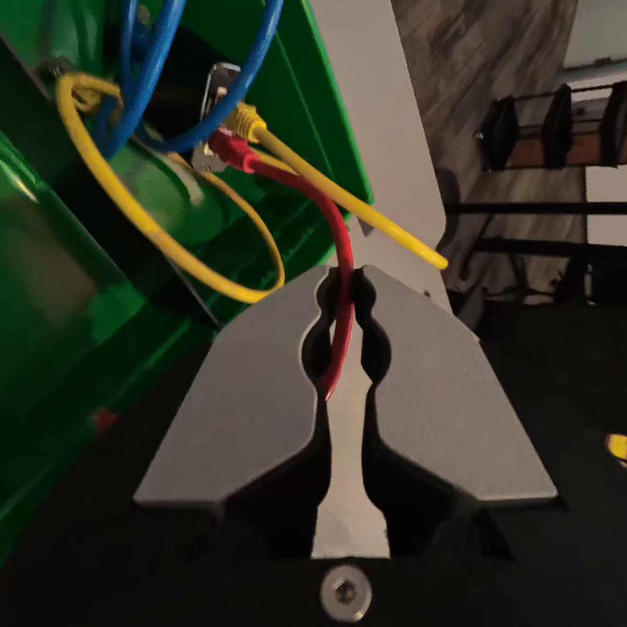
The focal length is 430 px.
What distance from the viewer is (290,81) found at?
0.261 m

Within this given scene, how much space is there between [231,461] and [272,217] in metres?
0.281

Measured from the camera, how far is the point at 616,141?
1.845m

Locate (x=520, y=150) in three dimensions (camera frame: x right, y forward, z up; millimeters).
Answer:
(1236, 2387, 972)

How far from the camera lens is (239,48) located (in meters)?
0.261

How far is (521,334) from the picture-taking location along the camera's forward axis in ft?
3.663

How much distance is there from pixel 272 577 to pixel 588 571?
4.0 cm

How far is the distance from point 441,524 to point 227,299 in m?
0.226

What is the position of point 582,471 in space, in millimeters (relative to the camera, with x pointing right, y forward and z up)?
(43, 65, -25)

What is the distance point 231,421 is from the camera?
80 millimetres

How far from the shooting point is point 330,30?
38.8 cm

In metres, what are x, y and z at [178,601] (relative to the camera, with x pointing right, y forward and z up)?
(-0.015, 0.053, -0.033)

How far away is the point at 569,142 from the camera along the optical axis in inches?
87.29

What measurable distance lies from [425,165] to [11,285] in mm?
477

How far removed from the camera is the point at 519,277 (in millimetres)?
2712

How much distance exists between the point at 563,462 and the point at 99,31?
1.017ft

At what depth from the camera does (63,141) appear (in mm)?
208
